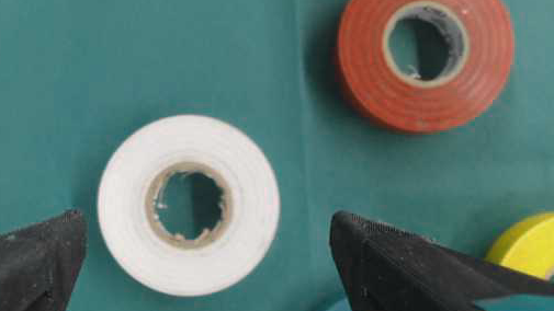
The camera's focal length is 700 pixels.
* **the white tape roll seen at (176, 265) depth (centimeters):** 30.0
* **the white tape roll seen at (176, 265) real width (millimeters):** 77
